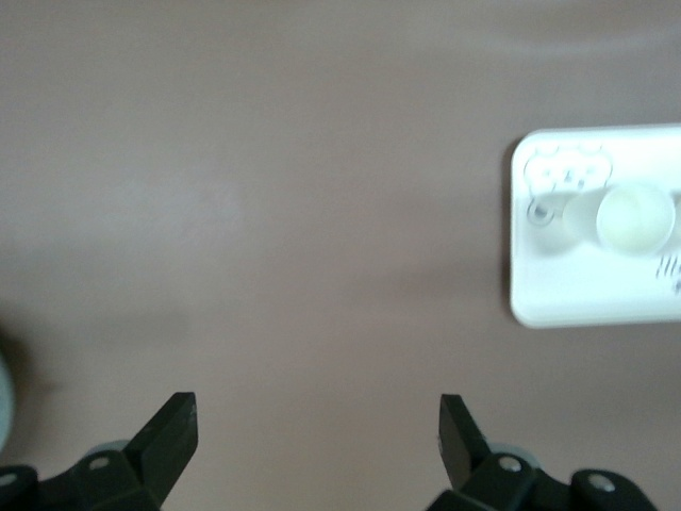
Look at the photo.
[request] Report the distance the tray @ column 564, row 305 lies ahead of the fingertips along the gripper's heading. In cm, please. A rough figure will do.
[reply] 32 cm.
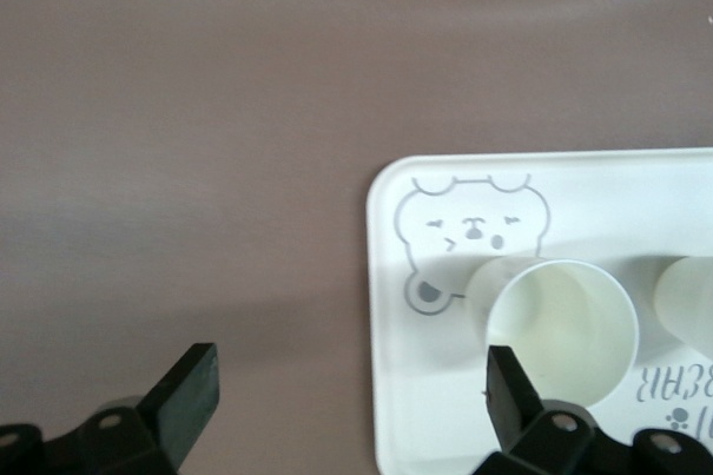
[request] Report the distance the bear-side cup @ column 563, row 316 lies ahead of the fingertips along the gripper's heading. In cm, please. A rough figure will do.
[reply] 13 cm.
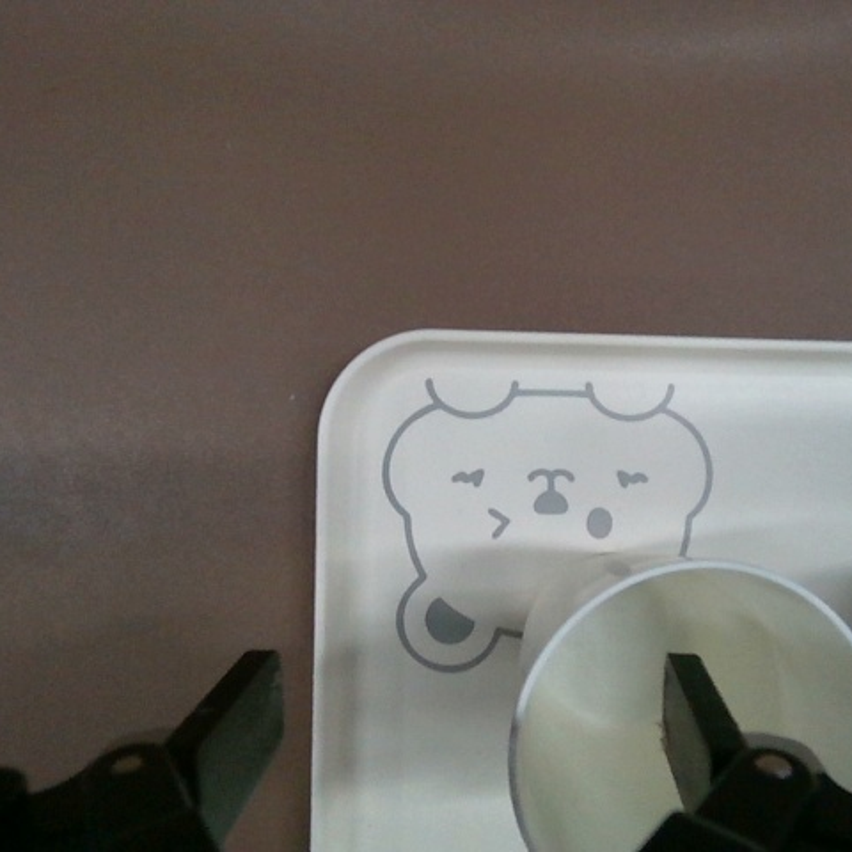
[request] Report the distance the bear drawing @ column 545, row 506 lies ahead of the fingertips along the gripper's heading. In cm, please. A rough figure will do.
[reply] 5 cm.
